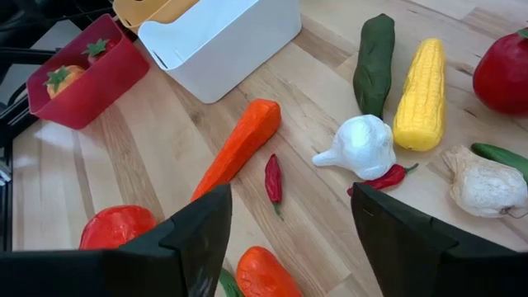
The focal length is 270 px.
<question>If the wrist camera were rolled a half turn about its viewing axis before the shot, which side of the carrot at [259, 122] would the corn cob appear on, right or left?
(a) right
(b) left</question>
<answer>(b)</answer>
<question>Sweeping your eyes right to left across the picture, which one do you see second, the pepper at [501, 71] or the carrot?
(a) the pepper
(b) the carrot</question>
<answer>(b)</answer>
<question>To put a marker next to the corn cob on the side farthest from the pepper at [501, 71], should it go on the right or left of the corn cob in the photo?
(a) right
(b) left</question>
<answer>(b)</answer>
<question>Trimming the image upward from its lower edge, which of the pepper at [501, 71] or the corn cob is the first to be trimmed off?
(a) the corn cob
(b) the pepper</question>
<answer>(a)</answer>
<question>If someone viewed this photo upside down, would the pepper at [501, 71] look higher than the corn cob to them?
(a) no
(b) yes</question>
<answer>(a)</answer>
